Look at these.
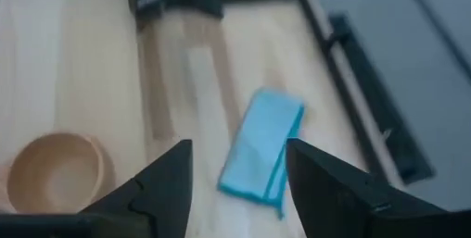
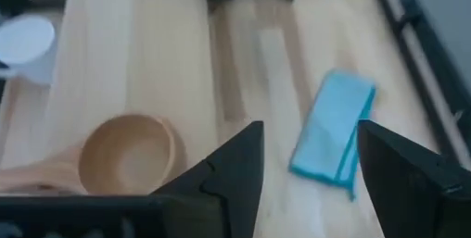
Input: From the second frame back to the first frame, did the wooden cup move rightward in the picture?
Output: no
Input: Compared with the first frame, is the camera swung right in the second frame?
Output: no
